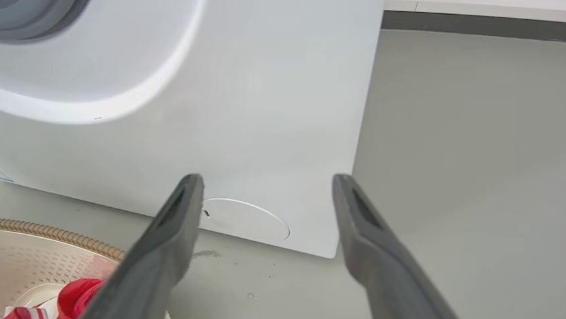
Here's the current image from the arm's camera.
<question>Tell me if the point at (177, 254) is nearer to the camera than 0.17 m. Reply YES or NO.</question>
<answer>YES</answer>
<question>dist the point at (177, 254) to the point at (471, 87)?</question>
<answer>69.7 cm</answer>
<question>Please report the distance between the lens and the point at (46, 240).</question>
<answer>33.4 cm</answer>
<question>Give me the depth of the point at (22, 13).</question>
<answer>23.3 cm</answer>
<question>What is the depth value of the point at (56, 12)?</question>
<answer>22.5 cm</answer>
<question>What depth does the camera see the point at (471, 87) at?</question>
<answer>63.9 cm</answer>
